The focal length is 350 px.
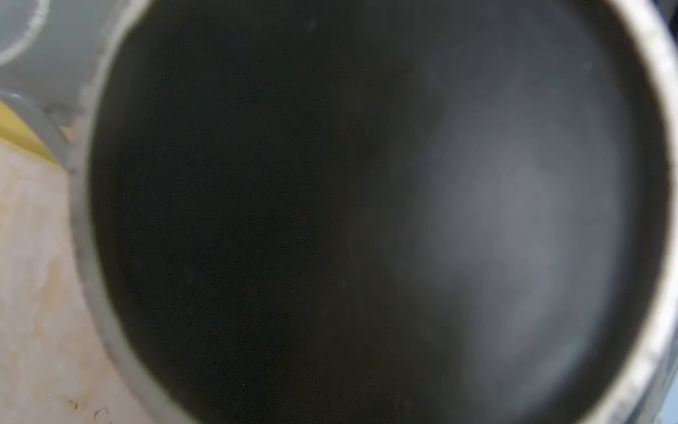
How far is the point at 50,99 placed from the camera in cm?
16.2

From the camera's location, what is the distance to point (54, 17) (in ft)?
0.462

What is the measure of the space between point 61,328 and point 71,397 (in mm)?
46

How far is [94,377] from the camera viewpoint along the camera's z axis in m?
0.268

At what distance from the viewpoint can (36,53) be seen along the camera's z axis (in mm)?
143

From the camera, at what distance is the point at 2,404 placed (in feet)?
0.924

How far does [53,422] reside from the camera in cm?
27.6

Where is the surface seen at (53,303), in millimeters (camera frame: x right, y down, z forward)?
(-197, 58, 269)

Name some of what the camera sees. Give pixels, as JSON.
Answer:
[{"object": "pale ring", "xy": [378, 189]}]

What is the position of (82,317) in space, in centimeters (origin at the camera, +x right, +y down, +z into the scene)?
(-17.5, 6.7, 26.6)

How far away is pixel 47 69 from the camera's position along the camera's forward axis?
149 millimetres

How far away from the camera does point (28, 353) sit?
27.5 cm

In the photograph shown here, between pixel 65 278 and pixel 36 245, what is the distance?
30 millimetres
